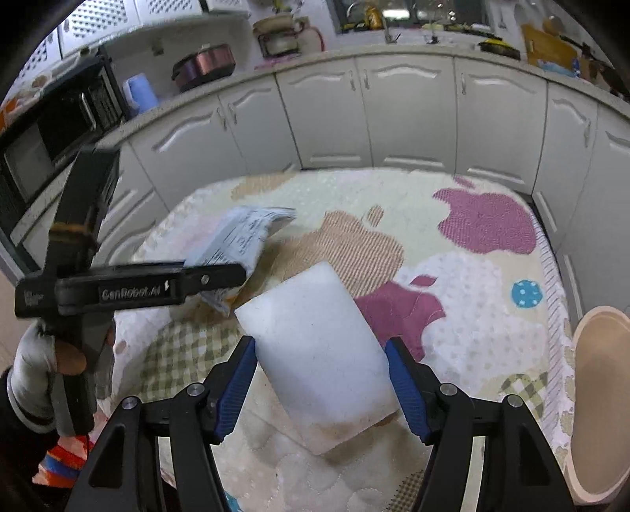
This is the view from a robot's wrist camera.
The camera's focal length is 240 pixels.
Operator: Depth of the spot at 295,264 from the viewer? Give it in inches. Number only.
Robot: 8.7
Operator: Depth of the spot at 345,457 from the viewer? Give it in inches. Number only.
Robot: 4.4
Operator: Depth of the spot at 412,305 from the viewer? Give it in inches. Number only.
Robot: 6.6
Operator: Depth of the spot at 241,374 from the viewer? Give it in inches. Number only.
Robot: 3.6
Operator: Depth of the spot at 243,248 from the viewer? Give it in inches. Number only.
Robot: 7.6
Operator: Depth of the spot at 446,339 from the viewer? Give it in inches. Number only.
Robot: 5.7
